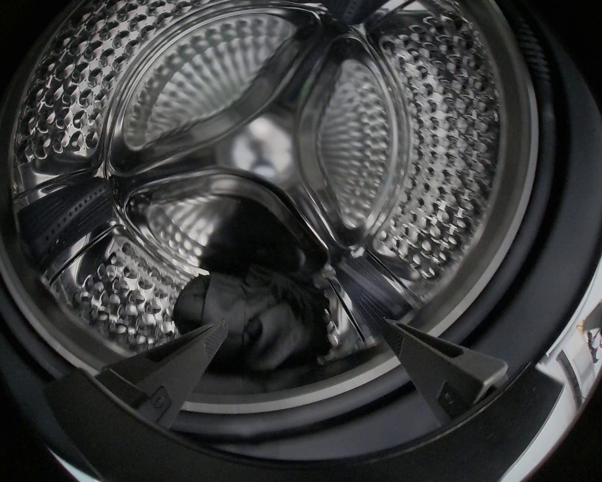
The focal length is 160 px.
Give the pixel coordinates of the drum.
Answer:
[439,126]

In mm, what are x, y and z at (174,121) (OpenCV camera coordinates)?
(-164, -156, 148)

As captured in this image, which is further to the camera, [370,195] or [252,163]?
[370,195]

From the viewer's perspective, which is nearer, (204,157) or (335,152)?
(204,157)

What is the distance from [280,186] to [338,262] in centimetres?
18.0

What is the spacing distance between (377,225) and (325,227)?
0.354 ft

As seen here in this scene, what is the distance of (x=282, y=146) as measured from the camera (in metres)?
0.192

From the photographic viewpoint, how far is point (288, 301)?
200 mm

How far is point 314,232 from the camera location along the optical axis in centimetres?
27.7

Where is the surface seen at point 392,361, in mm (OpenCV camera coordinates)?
(68, 90, 93)

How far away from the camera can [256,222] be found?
244mm

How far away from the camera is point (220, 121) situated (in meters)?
0.157

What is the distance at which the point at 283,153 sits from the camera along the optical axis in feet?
0.649

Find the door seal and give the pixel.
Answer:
(552,264)

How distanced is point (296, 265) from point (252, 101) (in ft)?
0.879

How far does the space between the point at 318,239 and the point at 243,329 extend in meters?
0.187

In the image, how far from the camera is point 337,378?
0.098 meters

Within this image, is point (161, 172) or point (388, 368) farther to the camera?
point (161, 172)

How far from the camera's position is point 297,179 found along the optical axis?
22.0cm
